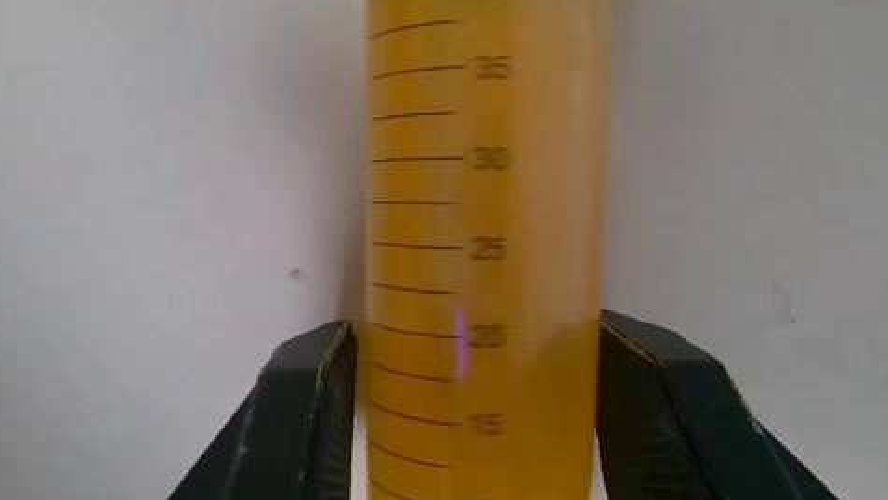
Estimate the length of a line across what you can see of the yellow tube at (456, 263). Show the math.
Actual size ≈ 2.7 cm
Endpoints: (368, 263), (600, 263)
Size in the image = 600 - 368 = 232 px
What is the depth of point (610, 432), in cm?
8.8
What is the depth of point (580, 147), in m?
0.079
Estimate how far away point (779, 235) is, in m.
0.101
